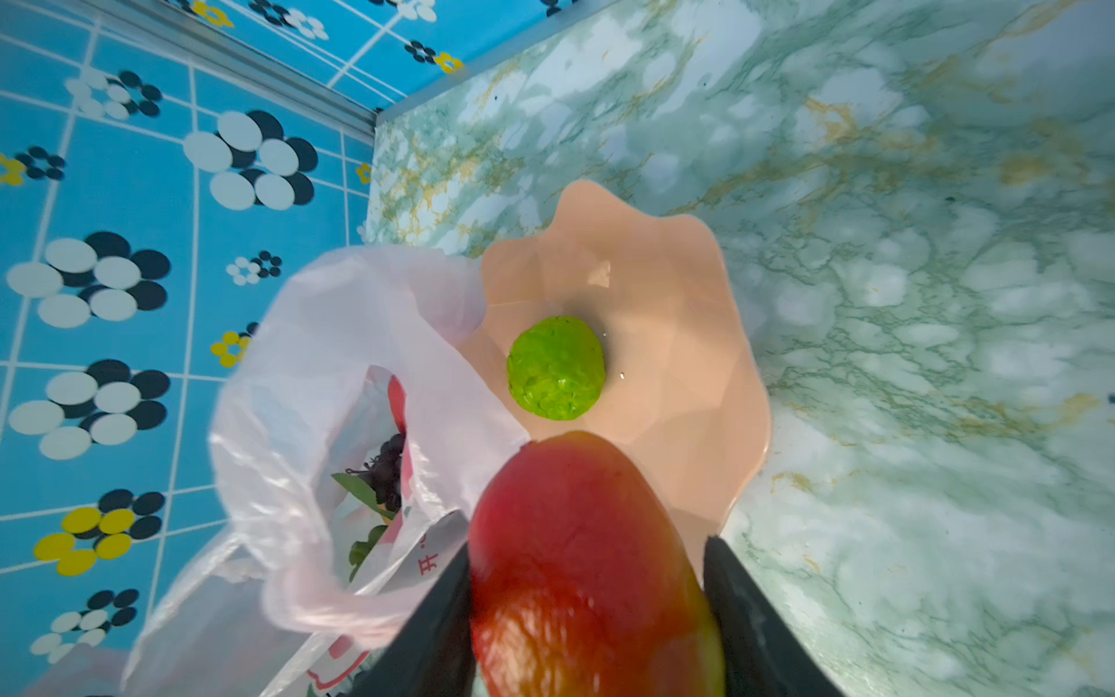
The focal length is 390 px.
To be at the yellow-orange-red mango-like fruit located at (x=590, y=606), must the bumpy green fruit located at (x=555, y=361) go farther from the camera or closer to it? closer
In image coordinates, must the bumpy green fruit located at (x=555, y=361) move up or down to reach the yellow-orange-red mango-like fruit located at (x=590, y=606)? down
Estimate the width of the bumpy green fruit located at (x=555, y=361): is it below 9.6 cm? Yep
